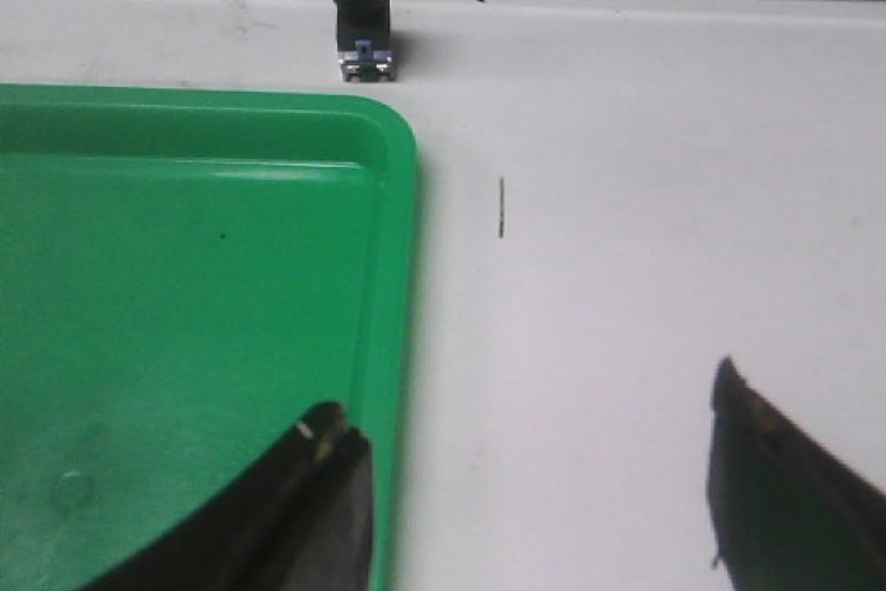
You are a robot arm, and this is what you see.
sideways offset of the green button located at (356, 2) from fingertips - 9 cm left
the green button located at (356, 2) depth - 41 cm
